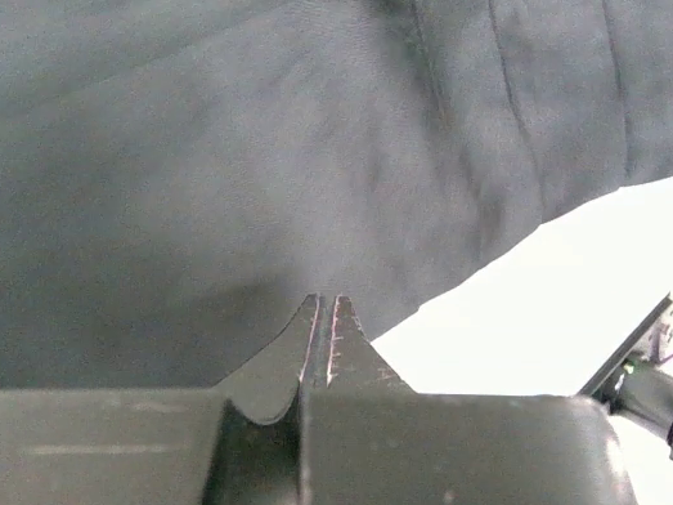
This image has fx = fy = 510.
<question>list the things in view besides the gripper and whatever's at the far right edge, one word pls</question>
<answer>fabric</answer>
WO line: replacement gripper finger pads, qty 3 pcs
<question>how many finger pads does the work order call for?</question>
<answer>3 pcs</answer>
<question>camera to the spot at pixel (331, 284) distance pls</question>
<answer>~207 mm</answer>
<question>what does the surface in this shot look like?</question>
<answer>plain white, overexposed</answer>
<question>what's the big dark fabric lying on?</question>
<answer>a bright white surface</answer>
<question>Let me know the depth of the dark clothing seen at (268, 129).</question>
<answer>~175 mm</answer>
